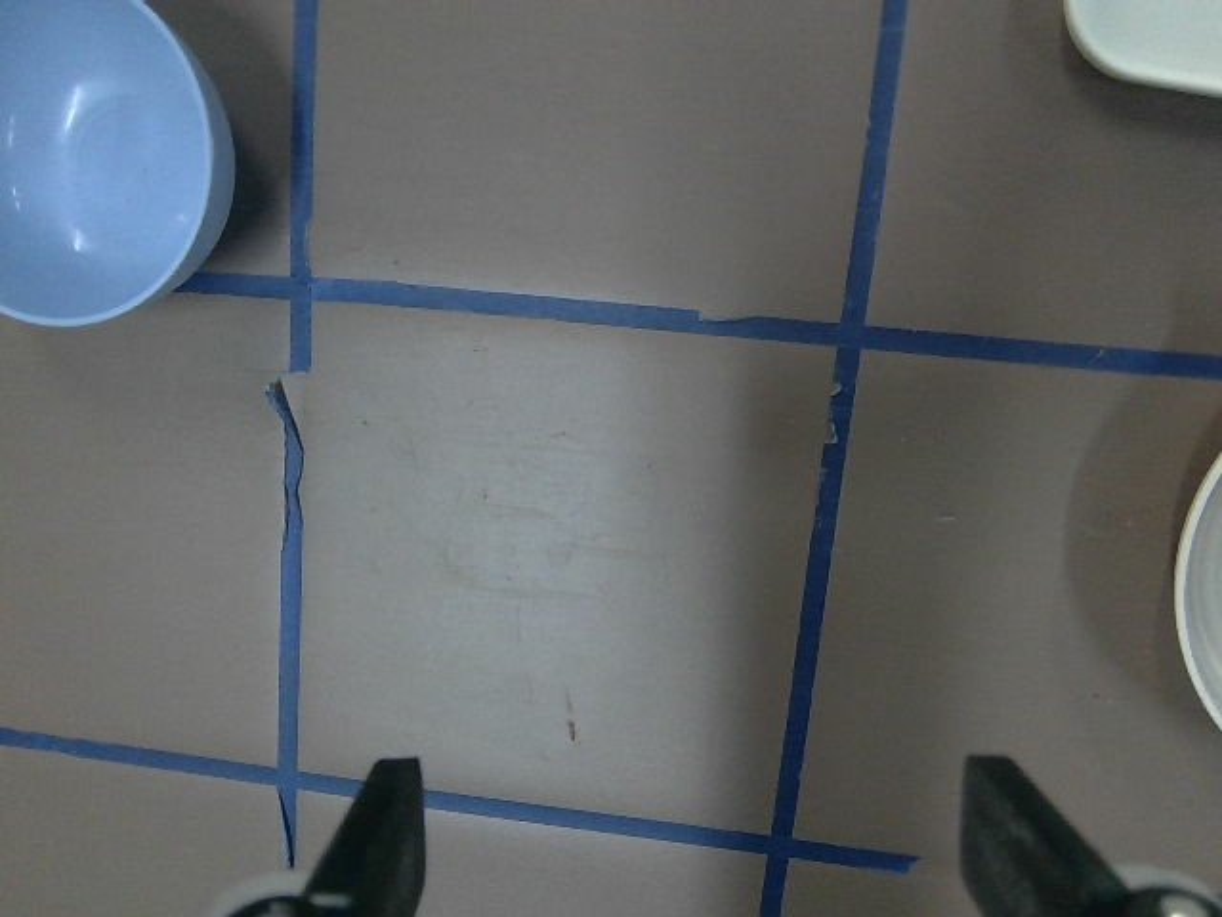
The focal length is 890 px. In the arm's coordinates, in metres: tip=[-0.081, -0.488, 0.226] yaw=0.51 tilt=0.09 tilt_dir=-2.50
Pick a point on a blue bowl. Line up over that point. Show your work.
Blue bowl: at (117, 144)
Going straight down, the gripper lands at: (695, 524)
Offset right in the picture ~ -0.249 m
Offset up in the picture ~ 0.170 m
Picture right, in the arm's axes = (cos(yaw), sin(yaw)) = (cos(0.51), sin(0.51)) = (0.873, 0.488)
Picture up, in the arm's axes = (-sin(yaw), cos(yaw)) = (-0.488, 0.873)
Move = offset right * picture right + offset up * picture up = -0.249 * (0.873, 0.488) + 0.170 * (-0.488, 0.873) = (-0.300, 0.027) m
Goal = tip + move = (-0.081, -0.488) + (-0.300, 0.027) = (-0.381, -0.461) m
Distance to move = sqrt((-0.300)**2 + 0.027**2) = 0.301 m
Lined up to begin with (within 0.02 m)? 0.301 >= 0.02, so no
